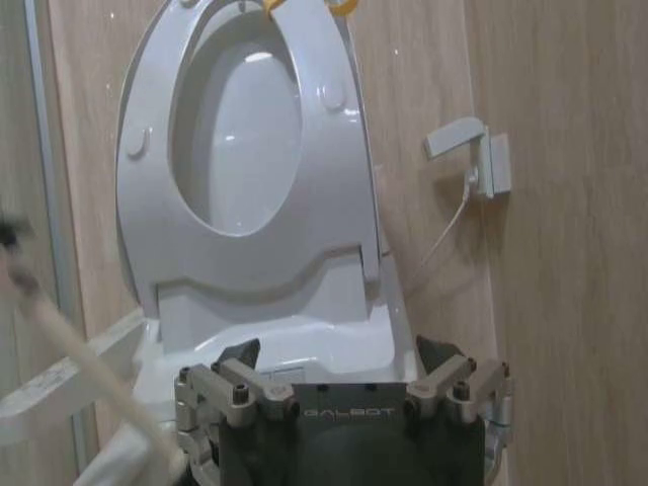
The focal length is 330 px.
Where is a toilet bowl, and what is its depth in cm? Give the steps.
Pixel: (250, 237)
Opposite edges: (118, 217), (371, 177)
Span in the image = sqrt((371 - 118)^2 + (217 - 177)^2) = 256 px
Actual span ≈ 36.8 cm
Distance from the camera = focal length * actual span / span in the image = 330 * 36.8 / 256 = 47.4 cm
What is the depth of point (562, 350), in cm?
52.8
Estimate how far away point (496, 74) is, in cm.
67.8
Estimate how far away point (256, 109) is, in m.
0.556
